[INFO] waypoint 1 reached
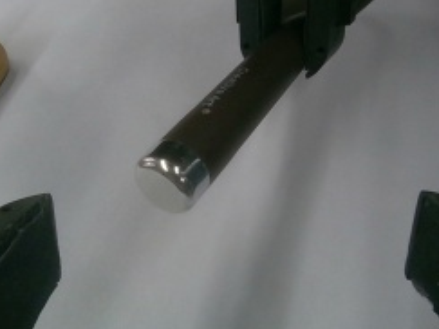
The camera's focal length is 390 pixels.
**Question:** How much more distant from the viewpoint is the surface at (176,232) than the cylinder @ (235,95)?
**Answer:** approximately 2.6 in

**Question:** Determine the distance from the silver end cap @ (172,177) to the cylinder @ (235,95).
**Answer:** approximately 1.5 in

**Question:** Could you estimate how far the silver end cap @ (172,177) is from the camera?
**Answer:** approximately 4.0 in

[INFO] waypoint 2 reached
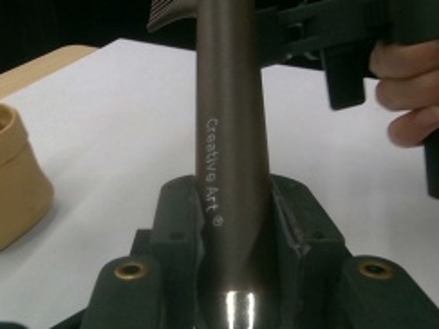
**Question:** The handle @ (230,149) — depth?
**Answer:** approximately 3.3 in

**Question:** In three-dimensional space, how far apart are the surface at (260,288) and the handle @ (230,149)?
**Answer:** approximately 1.1 in

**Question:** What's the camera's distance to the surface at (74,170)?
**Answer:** approximately 12.8 in

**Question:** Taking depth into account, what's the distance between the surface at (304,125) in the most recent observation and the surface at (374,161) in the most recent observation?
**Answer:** approximately 3.2 in

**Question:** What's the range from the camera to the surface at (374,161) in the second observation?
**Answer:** approximately 14.1 in

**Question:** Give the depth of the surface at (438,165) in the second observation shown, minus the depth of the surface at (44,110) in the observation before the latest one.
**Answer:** -2.0 in

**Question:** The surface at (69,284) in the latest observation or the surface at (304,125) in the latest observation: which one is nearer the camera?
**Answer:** the surface at (69,284) in the latest observation

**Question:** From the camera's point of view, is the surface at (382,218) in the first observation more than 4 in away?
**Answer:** yes

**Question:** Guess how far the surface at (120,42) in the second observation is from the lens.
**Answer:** approximately 23.2 in

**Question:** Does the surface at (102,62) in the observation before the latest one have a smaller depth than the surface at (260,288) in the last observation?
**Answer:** no

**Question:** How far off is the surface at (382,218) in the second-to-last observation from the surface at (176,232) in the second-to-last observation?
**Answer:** approximately 3.8 in

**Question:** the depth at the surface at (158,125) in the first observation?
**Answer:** approximately 9.0 in

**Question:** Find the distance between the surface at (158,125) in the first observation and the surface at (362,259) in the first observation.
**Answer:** approximately 5.1 in

